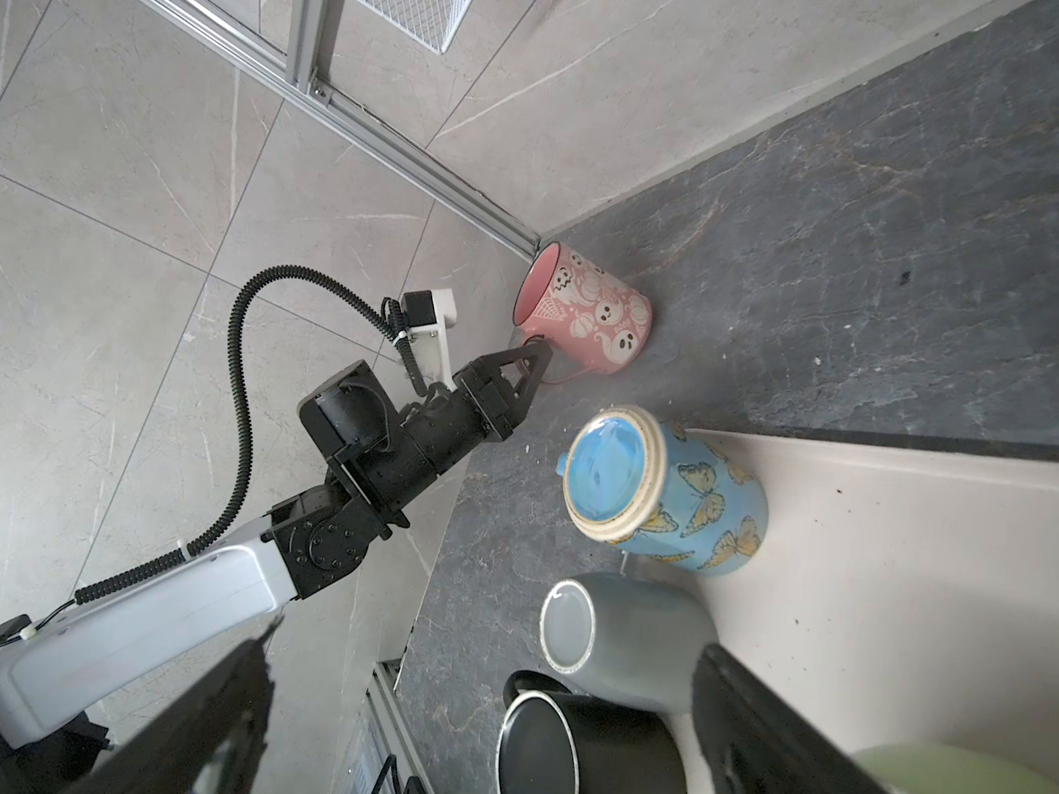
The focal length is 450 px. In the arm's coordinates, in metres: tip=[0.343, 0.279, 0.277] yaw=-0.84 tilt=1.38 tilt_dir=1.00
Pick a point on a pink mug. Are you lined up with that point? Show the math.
Pink mug: pixel (575, 306)
Going straight down, the gripper lands at: (952, 772)
Error right in the picture ≈ -0.061 m
Error up in the picture ≈ 0.327 m
Picture right, in the arm's axes = (cos(yaw), sin(yaw)) = (cos(-0.84), sin(-0.84)) = (0.667, -0.745)
Picture up, in the arm's axes = (-sin(yaw), cos(yaw)) = (0.745, 0.667)
Move = error right × picture right + error up × picture up = -0.061 × (0.667, -0.745) + 0.327 × (0.745, 0.667) = (0.203, 0.264) m
New position = tip + move = (0.343, 0.279) + (0.203, 0.264) = (0.546, 0.543) m
Length of the move = √(0.203² + 0.264²) = 0.333 m
Lined up (within 0.02 m)? 0.333 ≥ 0.02, so no
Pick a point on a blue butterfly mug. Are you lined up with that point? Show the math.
Blue butterfly mug: pixel (660, 497)
Going straight down, the gripper lands at: (952, 772)
Error right in the picture ≈ -0.035 m
Error up in the picture ≈ 0.114 m
Picture right, in the arm's axes = (cos(yaw), sin(yaw)) = (cos(-0.84), sin(-0.84)) = (0.667, -0.745)
Picture up, in the arm's axes = (-sin(yaw), cos(yaw)) = (0.745, 0.667)
Move = error right × picture right + error up × picture up = -0.035 × (0.667, -0.745) + 0.114 × (0.745, 0.667) = (0.062, 0.102) m
New position = tip + move = (0.343, 0.279) + (0.062, 0.102) = (0.405, 0.381) m
Length of the move = √(0.062² + 0.102²) = 0.119 m
Lined up (within 0.02 m)? 0.119 ≥ 0.02, so no
